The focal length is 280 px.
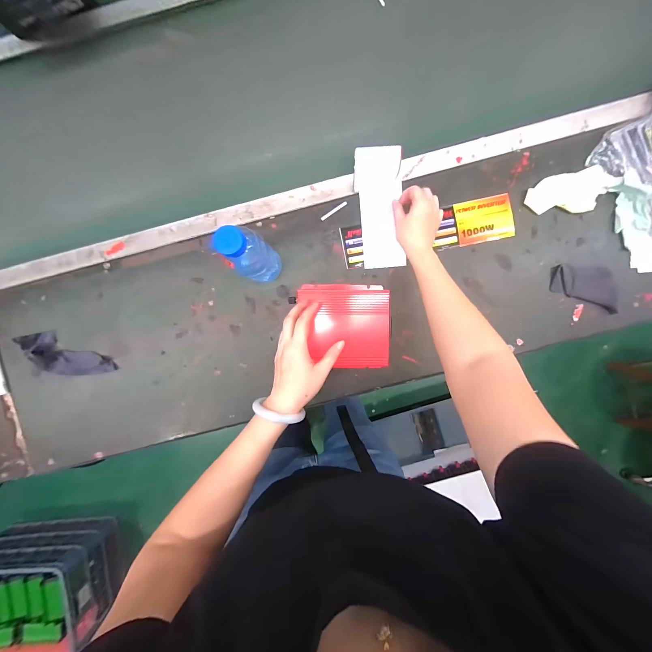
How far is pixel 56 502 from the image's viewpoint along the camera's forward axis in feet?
3.976

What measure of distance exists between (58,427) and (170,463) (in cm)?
83.5

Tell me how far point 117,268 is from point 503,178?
796mm

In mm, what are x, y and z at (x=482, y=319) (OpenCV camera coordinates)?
(208, -9, 375)

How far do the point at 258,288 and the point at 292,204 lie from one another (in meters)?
0.182

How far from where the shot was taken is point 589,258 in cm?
54.6

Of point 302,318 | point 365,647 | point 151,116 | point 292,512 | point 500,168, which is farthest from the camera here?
point 151,116

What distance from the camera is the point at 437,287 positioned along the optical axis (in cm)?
41.3

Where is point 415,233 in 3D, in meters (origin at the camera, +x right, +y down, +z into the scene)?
(0.146, -0.151, 0.461)

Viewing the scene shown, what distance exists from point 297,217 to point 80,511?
162.0 cm

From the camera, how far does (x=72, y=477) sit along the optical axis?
1.205m

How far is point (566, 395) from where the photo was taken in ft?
4.277

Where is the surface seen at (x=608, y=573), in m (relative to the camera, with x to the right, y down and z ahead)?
(0.144, 0.127, 0.144)

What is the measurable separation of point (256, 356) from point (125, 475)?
1203 millimetres

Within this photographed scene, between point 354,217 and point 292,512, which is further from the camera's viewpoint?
point 354,217

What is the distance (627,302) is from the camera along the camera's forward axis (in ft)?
1.798

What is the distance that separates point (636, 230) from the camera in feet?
1.742

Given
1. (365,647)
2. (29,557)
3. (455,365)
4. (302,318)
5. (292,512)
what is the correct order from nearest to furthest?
(365,647), (292,512), (455,365), (302,318), (29,557)

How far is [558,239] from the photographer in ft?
1.818

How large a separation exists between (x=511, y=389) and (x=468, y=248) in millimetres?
346

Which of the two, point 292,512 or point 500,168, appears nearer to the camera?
point 292,512

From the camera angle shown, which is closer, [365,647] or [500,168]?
[365,647]

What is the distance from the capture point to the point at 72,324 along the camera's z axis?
579 mm
